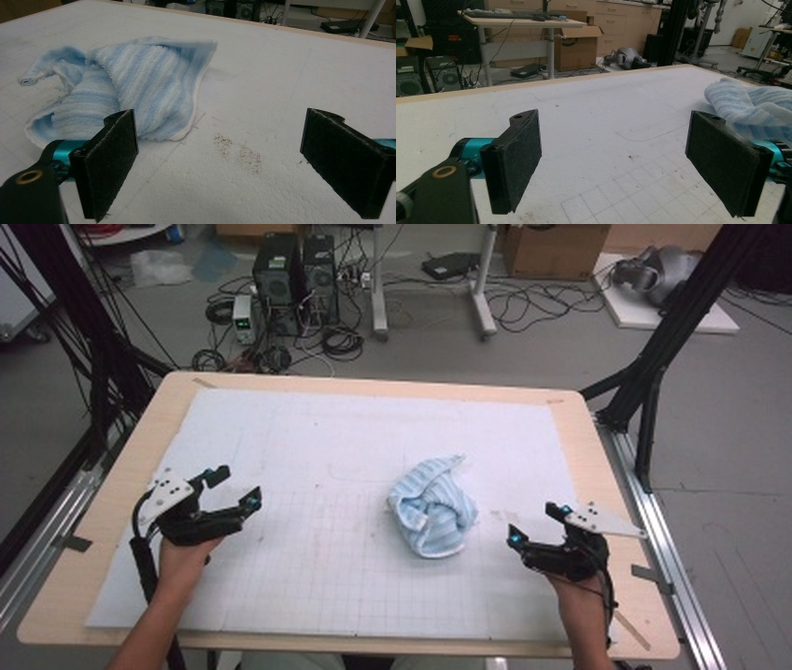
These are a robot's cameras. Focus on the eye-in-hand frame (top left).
From the camera, point x=30, y=36 is more distant than the dark speckled stain at x=235, y=150 by two hundred forty-six millimetres.
Measured from the camera, the farther of point x=389, y=111 and point x=228, y=162 is point x=389, y=111.
The distance from the camera to point x=317, y=157 comes out to eighty-five millimetres.
The z-distance from the camera to point x=126, y=166 is eighty-two millimetres.
